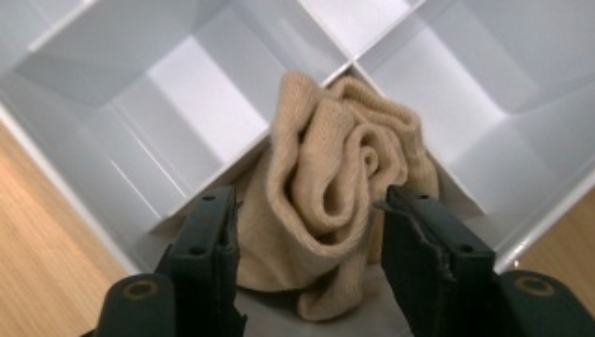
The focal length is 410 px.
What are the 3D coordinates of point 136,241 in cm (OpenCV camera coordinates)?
(-4.2, 1.9, 10.1)

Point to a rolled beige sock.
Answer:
(328,200)

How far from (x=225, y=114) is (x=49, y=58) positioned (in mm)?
68

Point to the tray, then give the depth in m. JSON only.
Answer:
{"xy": [160, 77], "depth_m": 0.170}

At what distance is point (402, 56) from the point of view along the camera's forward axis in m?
0.178

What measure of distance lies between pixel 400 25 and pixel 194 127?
0.089m

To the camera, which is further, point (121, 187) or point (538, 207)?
point (121, 187)

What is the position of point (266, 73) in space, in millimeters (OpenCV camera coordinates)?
(-13, -40, 173)

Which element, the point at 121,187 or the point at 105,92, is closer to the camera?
the point at 121,187

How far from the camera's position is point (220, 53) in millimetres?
173

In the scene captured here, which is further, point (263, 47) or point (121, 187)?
point (263, 47)

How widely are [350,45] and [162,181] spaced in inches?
3.85

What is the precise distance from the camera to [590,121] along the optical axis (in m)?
0.128

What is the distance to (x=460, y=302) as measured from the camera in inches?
2.56

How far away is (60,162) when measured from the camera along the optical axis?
0.093 m

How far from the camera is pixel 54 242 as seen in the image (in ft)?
0.533

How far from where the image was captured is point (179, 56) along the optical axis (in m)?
0.171

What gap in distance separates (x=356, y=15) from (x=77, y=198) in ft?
0.454

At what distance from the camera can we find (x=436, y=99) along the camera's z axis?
178mm
